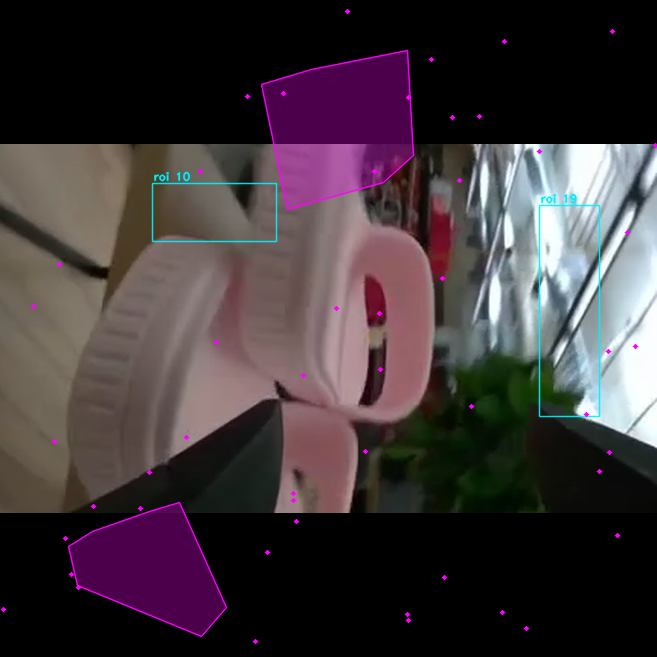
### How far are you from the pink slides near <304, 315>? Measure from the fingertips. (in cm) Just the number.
4.9

